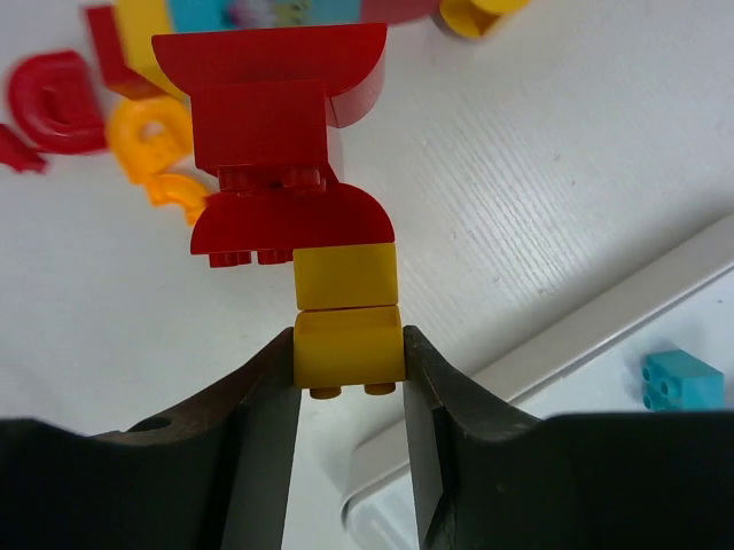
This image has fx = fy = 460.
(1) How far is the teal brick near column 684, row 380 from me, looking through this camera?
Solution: 21cm
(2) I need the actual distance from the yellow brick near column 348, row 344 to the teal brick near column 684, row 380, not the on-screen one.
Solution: 18cm
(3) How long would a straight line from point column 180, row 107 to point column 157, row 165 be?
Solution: 3cm
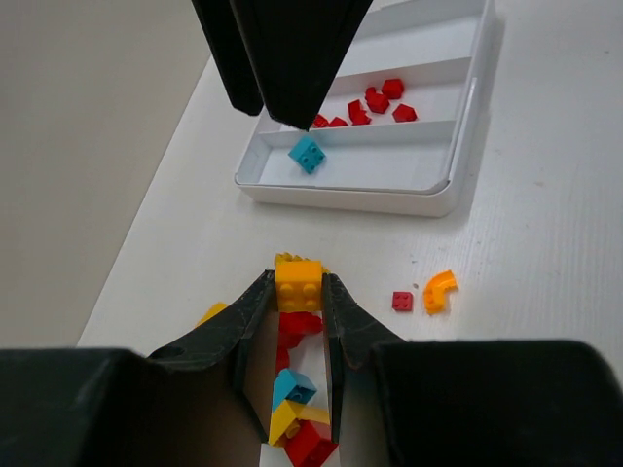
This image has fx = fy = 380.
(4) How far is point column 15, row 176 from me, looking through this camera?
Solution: 48cm
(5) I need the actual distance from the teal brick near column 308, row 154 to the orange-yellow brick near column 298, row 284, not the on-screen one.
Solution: 34cm
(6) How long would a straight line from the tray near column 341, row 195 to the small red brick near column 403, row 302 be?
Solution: 13cm
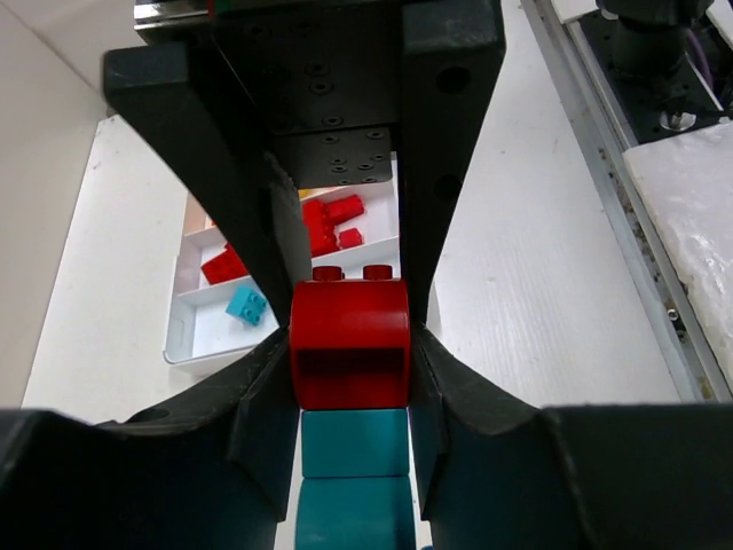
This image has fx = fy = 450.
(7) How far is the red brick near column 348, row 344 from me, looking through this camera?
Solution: 12cm
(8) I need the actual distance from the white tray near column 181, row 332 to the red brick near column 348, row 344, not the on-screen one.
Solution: 42cm
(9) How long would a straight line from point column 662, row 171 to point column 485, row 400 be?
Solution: 43cm
